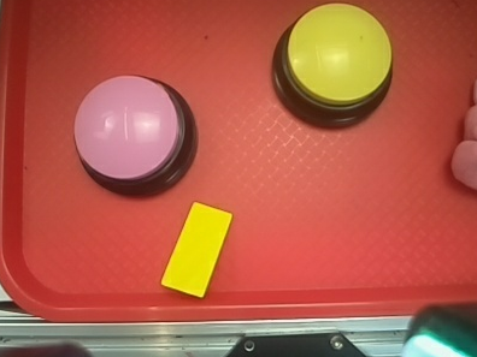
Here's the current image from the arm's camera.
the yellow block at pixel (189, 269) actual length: 6.4 centimetres
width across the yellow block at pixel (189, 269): 3.0 centimetres
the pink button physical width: 7.2 centimetres
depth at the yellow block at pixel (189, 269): 28.4 centimetres
